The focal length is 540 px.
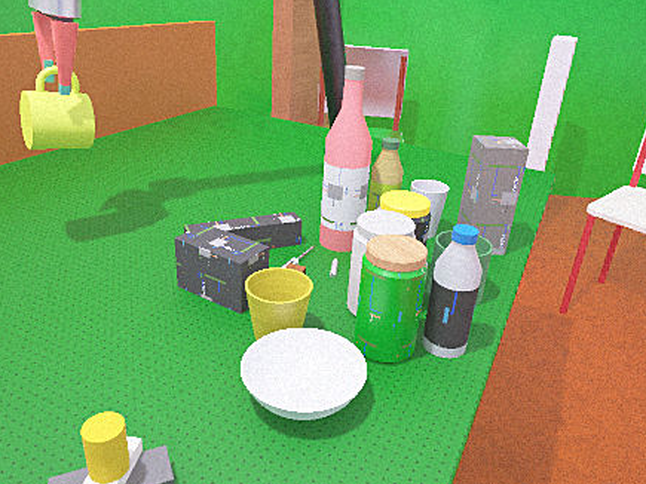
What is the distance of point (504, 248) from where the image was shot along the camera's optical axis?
0.94m

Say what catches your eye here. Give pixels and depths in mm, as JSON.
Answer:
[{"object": "box", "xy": [493, 187], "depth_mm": 890}, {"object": "mug", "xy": [57, 116], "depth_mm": 766}, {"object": "cylinder", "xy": [106, 447], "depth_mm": 436}, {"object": "bottle", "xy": [453, 294], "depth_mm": 643}]

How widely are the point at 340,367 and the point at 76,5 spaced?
569 mm

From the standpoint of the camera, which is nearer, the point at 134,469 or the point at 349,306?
the point at 134,469

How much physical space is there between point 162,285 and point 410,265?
1.268 ft

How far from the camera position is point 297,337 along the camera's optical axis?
2.140 ft

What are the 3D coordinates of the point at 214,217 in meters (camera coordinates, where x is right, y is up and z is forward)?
(-0.202, 0.046, 1.018)

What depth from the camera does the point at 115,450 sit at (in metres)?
0.44

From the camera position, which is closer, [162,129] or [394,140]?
[394,140]

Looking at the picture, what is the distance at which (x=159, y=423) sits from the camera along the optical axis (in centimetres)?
56.6

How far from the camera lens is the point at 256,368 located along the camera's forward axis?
24.17 inches

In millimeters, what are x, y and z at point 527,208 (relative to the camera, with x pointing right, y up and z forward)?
(445, 72, 1155)

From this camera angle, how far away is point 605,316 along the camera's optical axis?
83.90 inches

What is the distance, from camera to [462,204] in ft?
3.17

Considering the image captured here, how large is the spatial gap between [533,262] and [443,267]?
206.1cm

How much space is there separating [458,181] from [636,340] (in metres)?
1.23

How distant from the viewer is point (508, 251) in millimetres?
964
